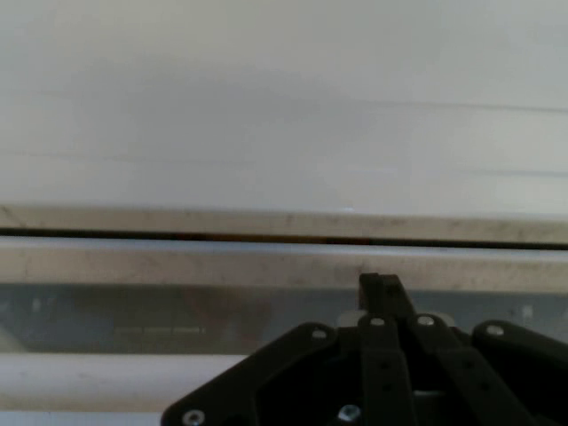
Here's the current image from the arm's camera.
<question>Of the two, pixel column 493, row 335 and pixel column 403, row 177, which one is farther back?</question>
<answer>pixel column 403, row 177</answer>
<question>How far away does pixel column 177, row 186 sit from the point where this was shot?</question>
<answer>7.4in</answer>
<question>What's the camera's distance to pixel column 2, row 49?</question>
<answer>8.5in</answer>
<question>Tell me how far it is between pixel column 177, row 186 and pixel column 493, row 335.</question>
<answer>4.4in</answer>
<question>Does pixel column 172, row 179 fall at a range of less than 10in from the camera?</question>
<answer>yes</answer>
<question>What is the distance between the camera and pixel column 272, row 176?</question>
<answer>7.6in</answer>
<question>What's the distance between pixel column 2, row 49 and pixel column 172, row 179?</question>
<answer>3.7in</answer>
